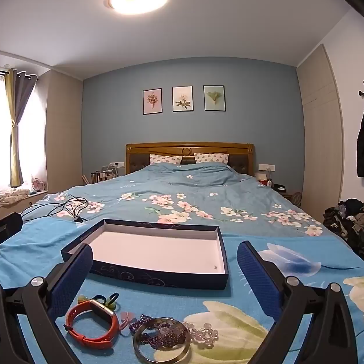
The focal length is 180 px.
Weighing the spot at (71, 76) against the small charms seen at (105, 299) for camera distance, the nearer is the small charms seen at (105, 299).
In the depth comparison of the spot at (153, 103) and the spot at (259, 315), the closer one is the spot at (259, 315).
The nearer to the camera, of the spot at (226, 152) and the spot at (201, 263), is the spot at (201, 263).
